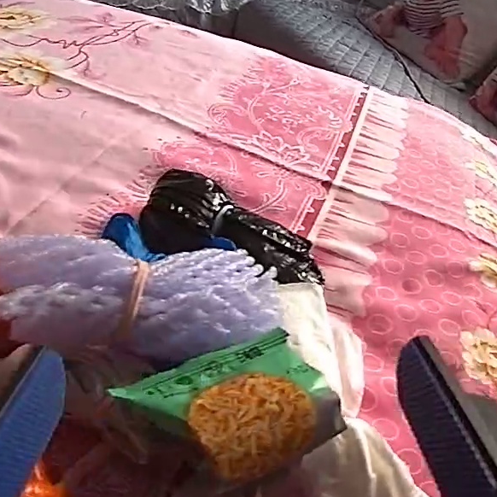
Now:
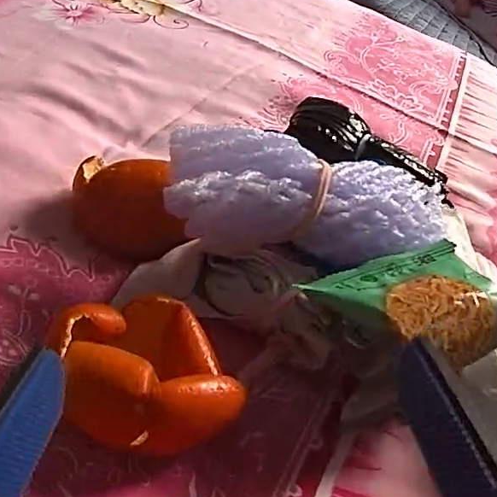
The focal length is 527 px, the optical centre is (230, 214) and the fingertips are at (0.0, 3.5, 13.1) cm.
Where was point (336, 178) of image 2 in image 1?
[153, 279]
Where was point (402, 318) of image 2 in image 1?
[204, 427]
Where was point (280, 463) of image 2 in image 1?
out of view
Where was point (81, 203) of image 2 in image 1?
out of view
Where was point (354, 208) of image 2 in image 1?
[172, 309]
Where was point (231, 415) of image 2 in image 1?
out of view
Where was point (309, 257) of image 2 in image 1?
[136, 355]
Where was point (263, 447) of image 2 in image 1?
out of view
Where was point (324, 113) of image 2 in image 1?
[180, 188]
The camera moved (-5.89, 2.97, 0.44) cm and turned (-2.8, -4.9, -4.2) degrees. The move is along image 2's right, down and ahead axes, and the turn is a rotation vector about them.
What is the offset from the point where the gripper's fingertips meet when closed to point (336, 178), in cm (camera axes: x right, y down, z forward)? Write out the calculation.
Same point in image 1: (153, 279)
Lens distortion: small
Corrected for the turn = (153, 279) rotated by (2.8, 4.9, 4.2) degrees = (195, 248)
Disparity in x = 195 - 336 = -141 px
Pixels from centre = 195 - 230 = -35 px
Depth = (focal length · move right - pixels from centre · move ahead) / disparity = (527 · (-5.89) - (-35) · 0.44) / (-141) = (-3104.03 - (-15.4)) / (-141) = -3088.63 / (-141) = 21.9 cm
Right of the camera = (x - centre x) · depth / focal length = (336 - 230) · 21.9 / 527 = 4.4 cm
Down from the camera = (y - centre y) · depth / focal length = (178 - 214) · 21.9 / 527 = -1.5 cm
Offset = (right, down, depth) - fingertips = (4.4, -1.5, 21.9) - (0.0, 3.5, 13.1) = (4.4, -5.0, 8.8) cm
Between the fingers? no
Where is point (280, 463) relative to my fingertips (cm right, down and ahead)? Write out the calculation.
Same point in image 1: out of view, so can't triangulate
Depth ≈ 17.6 cm
Right of the camera ≈ 1.8 cm
Down from the camera ≈ 9.1 cm
Offset = (right, down, depth) - fingertips = (1.8, 9.1, 17.6) - (0.0, 3.5, 13.1) = (1.8, 5.6, 4.5) cm
Between the fingers? no
